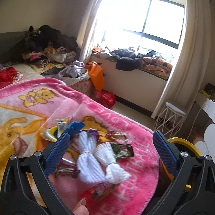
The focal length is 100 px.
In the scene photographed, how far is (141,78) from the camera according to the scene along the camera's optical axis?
4.688ft

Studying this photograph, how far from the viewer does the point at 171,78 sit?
3.339ft

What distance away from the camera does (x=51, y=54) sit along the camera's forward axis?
123.2cm

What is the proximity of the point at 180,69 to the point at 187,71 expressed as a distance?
147mm

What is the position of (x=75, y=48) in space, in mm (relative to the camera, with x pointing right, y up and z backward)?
(-591, 1071, -1558)

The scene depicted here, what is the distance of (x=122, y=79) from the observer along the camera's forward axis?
158.0 cm

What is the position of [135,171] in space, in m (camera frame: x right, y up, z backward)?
(0.077, -0.182, -0.239)

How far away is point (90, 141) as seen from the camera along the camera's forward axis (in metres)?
0.259

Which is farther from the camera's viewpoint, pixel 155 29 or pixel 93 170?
pixel 155 29

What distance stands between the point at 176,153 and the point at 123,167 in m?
0.220

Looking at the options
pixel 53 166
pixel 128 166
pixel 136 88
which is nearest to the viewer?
pixel 53 166

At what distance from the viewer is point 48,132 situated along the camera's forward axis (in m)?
0.247

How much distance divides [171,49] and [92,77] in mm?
1702

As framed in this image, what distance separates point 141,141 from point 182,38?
135.3 cm

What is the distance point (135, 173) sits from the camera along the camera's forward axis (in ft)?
0.767

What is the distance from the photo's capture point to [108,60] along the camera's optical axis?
158.6cm

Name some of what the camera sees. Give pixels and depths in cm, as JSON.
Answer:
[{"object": "colourful wrapper", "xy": [102, 190], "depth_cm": 15.3}, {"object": "dark green snack packet", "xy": [123, 149], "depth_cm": 28.6}, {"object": "pink blanket", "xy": [126, 165], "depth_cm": 25.2}]

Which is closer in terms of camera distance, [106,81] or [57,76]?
[57,76]
